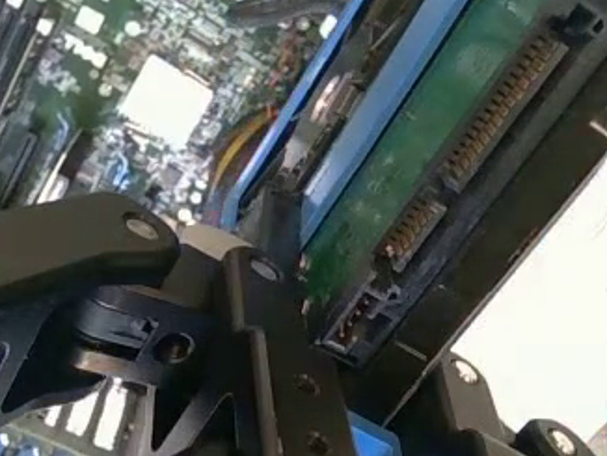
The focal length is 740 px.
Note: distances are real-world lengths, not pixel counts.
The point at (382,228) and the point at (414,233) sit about 0.6 centimetres from each other.
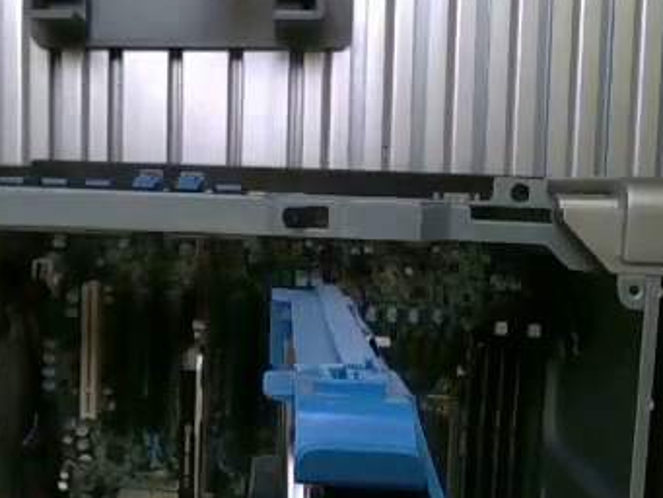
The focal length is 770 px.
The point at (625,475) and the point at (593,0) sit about 29.7 centimetres from each other.
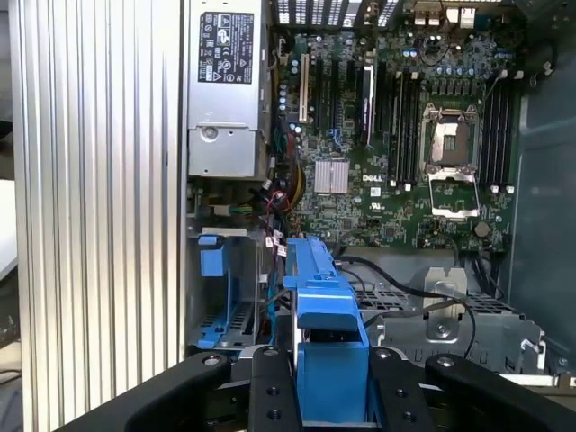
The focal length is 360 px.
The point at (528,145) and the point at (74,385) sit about 74.2 centimetres from each other.
